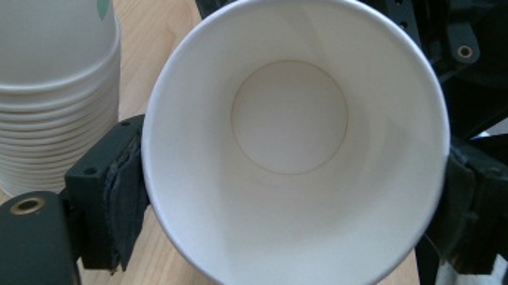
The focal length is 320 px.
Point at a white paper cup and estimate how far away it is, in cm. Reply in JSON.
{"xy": [297, 132], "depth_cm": 12.5}
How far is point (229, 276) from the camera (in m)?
0.08
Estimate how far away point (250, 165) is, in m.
0.12
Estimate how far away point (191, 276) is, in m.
0.19
